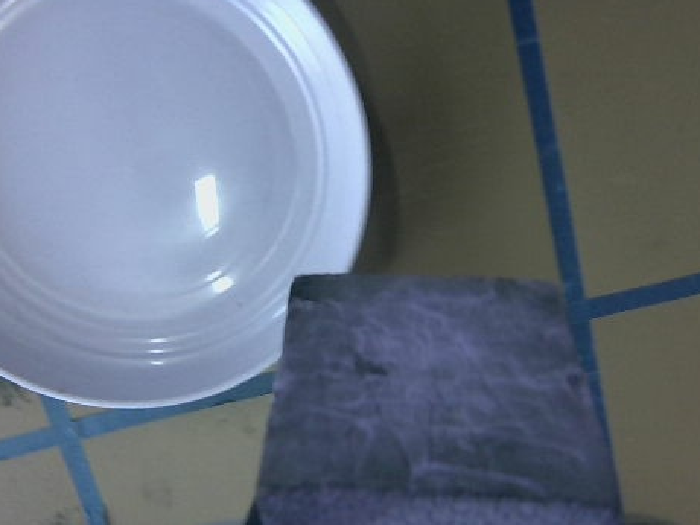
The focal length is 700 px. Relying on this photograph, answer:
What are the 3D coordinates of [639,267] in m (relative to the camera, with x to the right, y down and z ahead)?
(0.130, 0.002, 0.312)

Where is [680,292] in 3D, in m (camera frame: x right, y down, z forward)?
(0.150, 0.014, 0.316)

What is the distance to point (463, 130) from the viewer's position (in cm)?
29.5

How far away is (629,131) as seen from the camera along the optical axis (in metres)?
0.297

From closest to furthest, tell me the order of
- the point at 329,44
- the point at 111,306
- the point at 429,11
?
the point at 329,44
the point at 429,11
the point at 111,306

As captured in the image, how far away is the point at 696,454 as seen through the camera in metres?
0.337

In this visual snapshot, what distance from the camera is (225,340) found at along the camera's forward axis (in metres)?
0.306

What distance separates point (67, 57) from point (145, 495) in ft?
0.653

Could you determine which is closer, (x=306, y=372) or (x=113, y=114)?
(x=306, y=372)

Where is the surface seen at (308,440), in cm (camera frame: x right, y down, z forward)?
(-0.7, 2.9, 11.8)

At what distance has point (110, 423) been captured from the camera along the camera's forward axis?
32.6cm

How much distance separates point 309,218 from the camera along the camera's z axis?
0.972ft

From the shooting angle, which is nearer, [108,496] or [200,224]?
[200,224]

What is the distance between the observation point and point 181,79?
0.285 metres

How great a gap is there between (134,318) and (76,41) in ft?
0.385

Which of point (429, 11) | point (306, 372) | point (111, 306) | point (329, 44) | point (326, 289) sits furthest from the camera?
point (111, 306)

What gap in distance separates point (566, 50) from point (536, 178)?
5.5 centimetres

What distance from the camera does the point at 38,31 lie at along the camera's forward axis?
27.8 cm

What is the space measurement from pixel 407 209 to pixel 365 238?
22mm

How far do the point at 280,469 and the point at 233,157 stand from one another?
19.9 cm

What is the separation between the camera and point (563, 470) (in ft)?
0.371

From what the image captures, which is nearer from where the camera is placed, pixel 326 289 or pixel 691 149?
pixel 326 289
